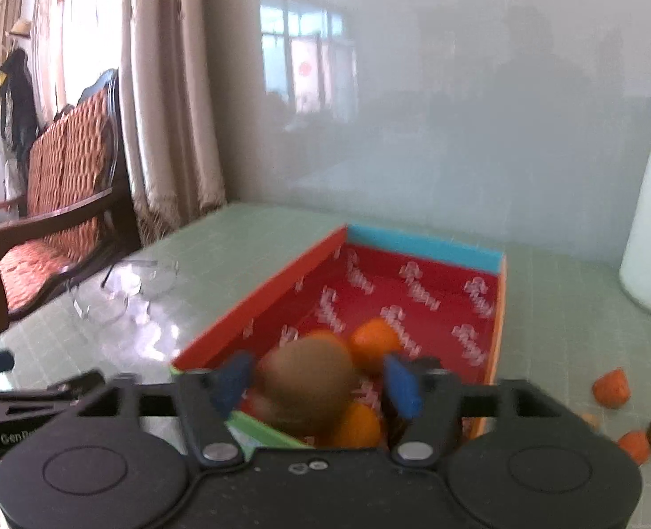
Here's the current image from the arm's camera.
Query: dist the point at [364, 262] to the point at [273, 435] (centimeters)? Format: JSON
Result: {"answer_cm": 25}
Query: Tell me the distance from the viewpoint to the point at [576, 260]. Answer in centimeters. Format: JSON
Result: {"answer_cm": 38}
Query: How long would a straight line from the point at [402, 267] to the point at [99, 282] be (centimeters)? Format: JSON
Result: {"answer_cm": 39}
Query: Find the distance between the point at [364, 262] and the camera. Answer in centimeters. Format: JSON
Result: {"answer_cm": 36}
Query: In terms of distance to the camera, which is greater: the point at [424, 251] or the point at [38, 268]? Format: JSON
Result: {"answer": "point at [38, 268]"}
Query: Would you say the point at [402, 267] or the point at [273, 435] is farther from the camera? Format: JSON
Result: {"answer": "point at [402, 267]"}
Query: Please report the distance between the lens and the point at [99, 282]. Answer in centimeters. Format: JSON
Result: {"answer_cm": 38}
